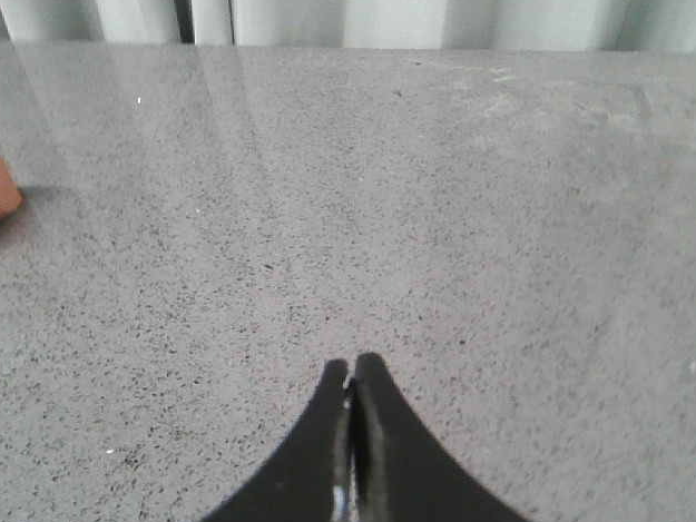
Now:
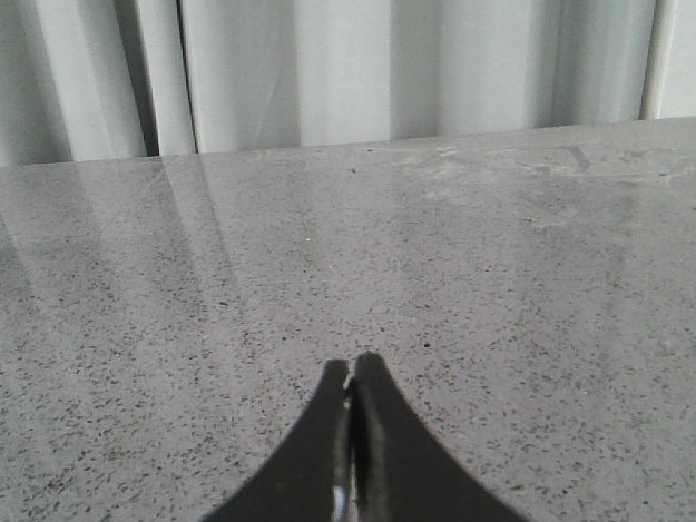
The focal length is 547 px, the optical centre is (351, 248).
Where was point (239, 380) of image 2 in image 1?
[287, 362]
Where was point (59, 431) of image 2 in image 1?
[128, 402]
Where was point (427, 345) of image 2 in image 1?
[462, 342]
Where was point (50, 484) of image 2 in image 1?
[126, 460]
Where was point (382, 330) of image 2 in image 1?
[420, 318]
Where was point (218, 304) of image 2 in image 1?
[264, 267]
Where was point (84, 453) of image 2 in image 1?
[152, 429]
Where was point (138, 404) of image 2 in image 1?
[196, 380]
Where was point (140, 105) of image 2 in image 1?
out of view
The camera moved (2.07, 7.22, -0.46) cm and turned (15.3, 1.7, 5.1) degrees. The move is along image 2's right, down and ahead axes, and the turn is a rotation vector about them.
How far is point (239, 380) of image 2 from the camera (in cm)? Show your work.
Same point in image 1: (287, 362)
Lens distortion: small
Without the rotation = (287, 362) rotated by (-15.3, -1.7, -5.1) degrees = (282, 535)
Disparity in y = 535 − 380 = 155 px
Pixels from centre = 535 − 248 = 287 px
Depth = (focal length × move down − pixels from centre × move ahead) / disparity = (547 × 7.22 − 287 × (-0.46)) / 155 = (3949.34 − (-132.02)) / 155 = 4081.36 / 155 = 26.3 cm
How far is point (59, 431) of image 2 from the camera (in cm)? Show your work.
Same point in image 1: (128, 402)
Lens distortion: small
Without the rotation = (128, 402) rotated by (-15.3, -1.7, -5.1) degrees = (102, 605)
Disparity in y = 605 − 431 = 174 px
Pixels from centre = 605 − 248 = 357 px
Depth = (focal length × move down − pixels from centre × move ahead) / disparity = (547 × 7.22 − 357 × (-0.46)) / 174 = (3949.34 − (-164.22)) / 174 = 4113.56 / 174 = 23.6 cm
